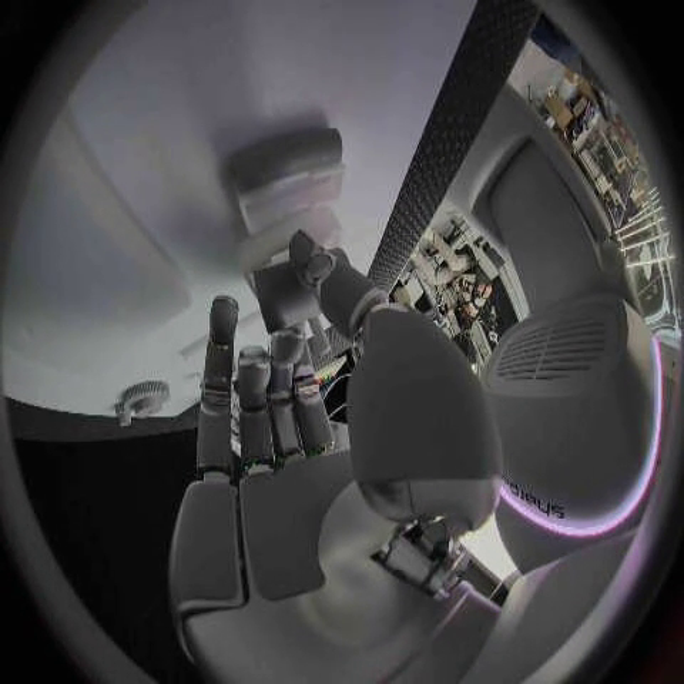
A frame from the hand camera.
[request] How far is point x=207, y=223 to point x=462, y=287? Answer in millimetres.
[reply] 2631
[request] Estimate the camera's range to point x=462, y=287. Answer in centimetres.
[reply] 207.5
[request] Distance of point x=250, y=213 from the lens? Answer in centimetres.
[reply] 8.1
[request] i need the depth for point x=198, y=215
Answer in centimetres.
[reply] 7.5
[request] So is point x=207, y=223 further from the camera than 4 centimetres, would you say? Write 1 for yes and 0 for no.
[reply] 1
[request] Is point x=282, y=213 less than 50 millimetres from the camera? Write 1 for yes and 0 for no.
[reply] 0
